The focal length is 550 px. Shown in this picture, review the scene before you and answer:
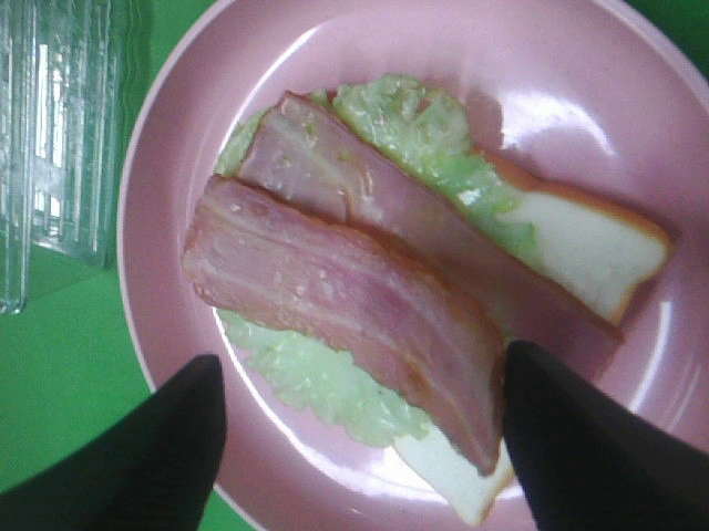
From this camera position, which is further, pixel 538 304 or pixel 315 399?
pixel 315 399

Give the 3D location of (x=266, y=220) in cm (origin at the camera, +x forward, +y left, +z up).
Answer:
(18.4, 2.9, 0.8)

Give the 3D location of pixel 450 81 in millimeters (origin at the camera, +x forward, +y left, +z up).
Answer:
(172, -30, 51)

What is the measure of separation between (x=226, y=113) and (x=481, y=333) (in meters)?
0.127

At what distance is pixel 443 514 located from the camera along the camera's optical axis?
19.5 centimetres

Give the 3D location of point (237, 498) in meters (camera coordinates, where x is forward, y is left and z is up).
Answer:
(0.209, 0.044, -0.095)

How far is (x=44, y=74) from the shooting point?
0.853 feet

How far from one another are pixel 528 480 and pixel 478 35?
0.120 m

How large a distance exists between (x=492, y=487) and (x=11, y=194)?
26.4cm

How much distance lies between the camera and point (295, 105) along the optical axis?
17.2 centimetres

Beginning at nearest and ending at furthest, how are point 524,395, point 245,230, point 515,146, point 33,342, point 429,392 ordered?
1. point 524,395
2. point 429,392
3. point 515,146
4. point 245,230
5. point 33,342

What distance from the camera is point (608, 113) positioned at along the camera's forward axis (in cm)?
14.9

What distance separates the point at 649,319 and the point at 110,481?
0.145 meters

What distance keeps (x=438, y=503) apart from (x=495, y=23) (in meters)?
0.159

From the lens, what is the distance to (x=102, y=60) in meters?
0.243

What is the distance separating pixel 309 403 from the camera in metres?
0.191

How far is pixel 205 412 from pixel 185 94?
5.14 inches

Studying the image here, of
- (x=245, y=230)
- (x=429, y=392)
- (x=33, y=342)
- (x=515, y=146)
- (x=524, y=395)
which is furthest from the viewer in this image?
(x=33, y=342)

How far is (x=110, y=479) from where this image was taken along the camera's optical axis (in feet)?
0.237

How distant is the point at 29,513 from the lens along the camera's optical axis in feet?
0.210

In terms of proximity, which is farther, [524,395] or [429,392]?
[429,392]

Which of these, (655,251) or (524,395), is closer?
(524,395)

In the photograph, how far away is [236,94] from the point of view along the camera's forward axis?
203mm
